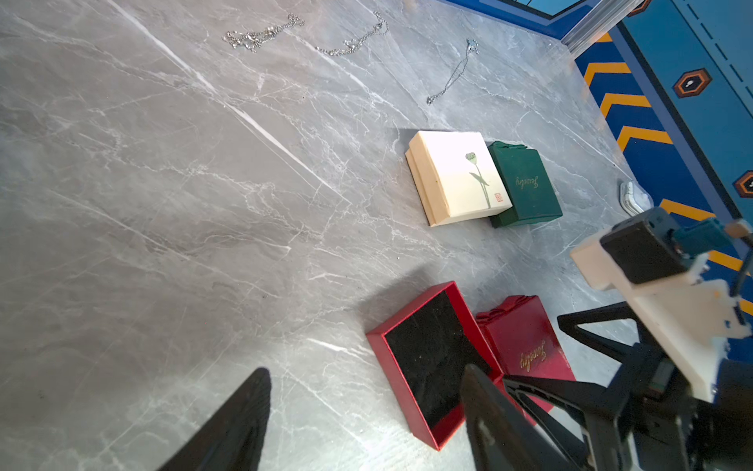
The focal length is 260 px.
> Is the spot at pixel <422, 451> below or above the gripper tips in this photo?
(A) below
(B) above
A
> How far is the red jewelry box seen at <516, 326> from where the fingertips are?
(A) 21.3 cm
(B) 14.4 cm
A
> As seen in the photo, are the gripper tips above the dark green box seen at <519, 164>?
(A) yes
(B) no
B
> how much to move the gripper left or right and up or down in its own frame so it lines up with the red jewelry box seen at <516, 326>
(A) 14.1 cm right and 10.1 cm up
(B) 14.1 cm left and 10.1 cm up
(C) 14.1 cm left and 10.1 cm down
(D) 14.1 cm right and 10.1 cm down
D
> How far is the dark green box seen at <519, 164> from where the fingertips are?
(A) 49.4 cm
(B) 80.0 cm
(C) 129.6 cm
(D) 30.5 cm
D
